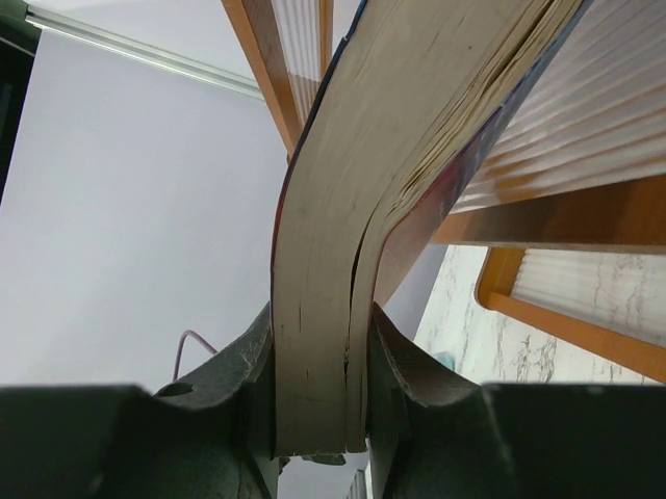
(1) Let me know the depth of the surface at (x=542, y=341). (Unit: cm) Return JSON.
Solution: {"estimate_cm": 39.8}
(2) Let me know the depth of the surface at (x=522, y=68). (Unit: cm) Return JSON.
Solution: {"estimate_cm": 9.6}
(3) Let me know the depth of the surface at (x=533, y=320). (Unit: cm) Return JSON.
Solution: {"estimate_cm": 38.7}
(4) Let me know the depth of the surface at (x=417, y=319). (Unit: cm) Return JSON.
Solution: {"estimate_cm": 86.5}
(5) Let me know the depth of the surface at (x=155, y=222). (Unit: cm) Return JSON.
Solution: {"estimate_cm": 85.5}
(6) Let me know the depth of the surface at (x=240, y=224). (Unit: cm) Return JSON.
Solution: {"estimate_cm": 85.7}
